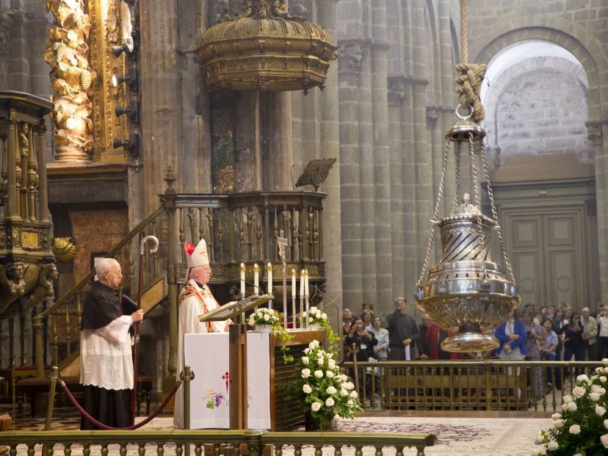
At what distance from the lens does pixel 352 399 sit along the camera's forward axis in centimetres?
982

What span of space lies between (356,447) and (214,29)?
8.13 meters

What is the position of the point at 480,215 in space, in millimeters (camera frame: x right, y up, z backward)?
(1194, 84, -7655)

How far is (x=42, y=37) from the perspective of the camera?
754 inches

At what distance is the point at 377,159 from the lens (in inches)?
831

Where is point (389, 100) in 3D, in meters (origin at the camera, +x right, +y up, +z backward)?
(1.78, 2.64, -23.50)

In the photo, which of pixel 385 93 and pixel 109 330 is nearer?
pixel 109 330

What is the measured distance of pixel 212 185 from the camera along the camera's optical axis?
14.5 m

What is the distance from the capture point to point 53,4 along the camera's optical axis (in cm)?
1526

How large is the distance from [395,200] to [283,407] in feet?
45.9

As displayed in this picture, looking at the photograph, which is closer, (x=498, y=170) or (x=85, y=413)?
(x=85, y=413)

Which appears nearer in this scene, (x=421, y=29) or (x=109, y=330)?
(x=109, y=330)

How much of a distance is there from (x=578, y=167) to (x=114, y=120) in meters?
18.2

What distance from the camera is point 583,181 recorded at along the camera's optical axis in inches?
1186

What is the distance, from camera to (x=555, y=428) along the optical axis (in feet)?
20.1

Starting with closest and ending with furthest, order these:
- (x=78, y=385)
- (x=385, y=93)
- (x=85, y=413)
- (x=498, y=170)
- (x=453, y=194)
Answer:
(x=85, y=413) < (x=78, y=385) < (x=385, y=93) < (x=453, y=194) < (x=498, y=170)

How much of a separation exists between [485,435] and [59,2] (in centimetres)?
843

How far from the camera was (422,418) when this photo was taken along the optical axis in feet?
40.1

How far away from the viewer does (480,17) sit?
29118mm

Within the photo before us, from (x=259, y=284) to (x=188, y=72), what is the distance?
3.10 meters

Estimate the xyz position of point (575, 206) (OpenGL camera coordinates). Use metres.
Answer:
(7.24, 0.57, -30.23)

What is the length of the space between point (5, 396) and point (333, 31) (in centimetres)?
707

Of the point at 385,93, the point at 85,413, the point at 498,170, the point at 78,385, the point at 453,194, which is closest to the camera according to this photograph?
the point at 85,413
